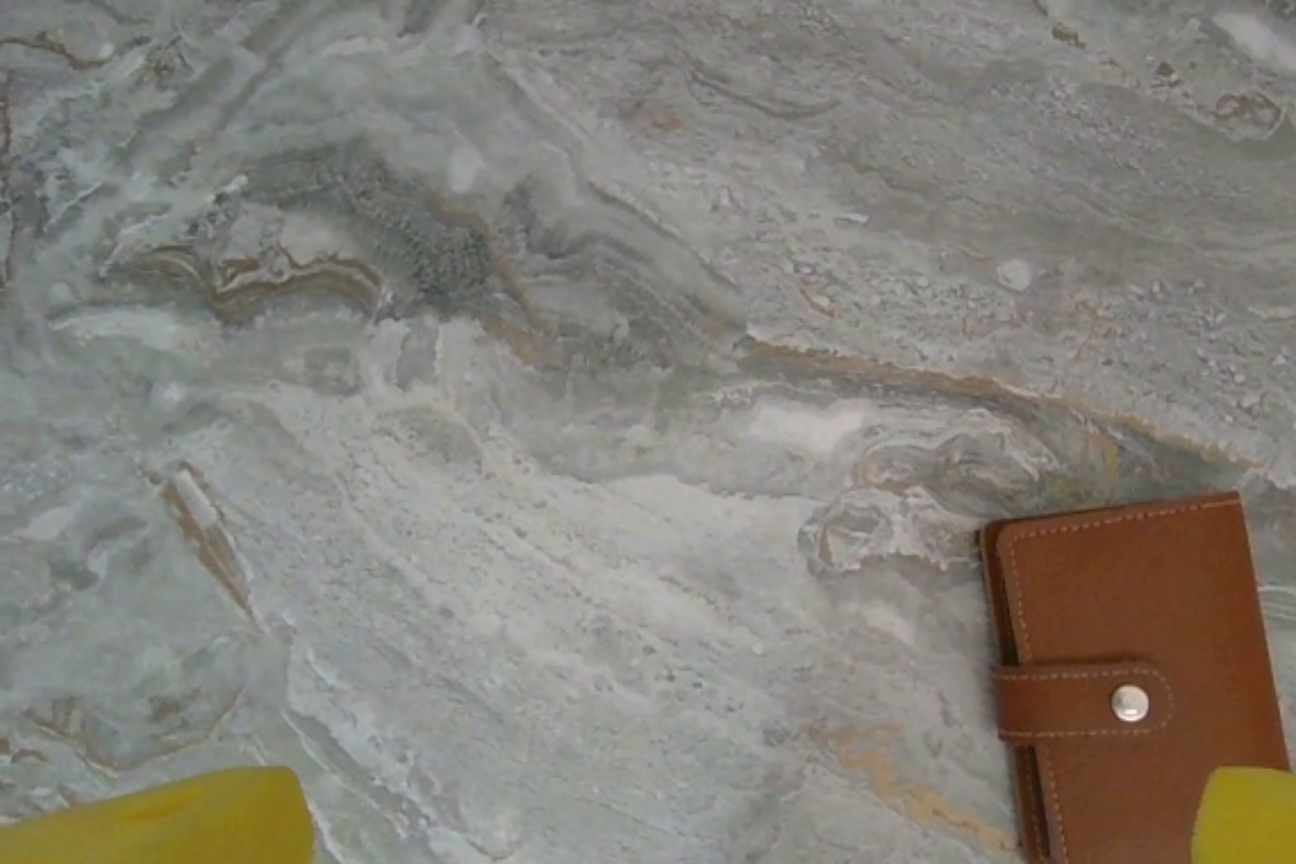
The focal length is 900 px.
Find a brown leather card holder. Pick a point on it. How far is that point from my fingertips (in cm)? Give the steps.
Where the fingertips would meet: pixel (751, 819), depth: about 9.3 cm
Brown leather card holder: pixel (1133, 676), depth: about 24.2 cm
Ahead = object depth - fingertip depth = 24.2 - 9.3 = 14.9 cm
Right of the fingertips: about 10.6 cm
Down from the fingertips: about 1.8 cm
Straight-line distance = sqrt(ahead^2 + right^2 + down^2) = sqrt(14.9^2 + 10.6^2 + 1.8^2) = 18.4 cm
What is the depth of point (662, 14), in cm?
28.9
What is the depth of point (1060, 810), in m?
0.244
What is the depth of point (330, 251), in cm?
28.1
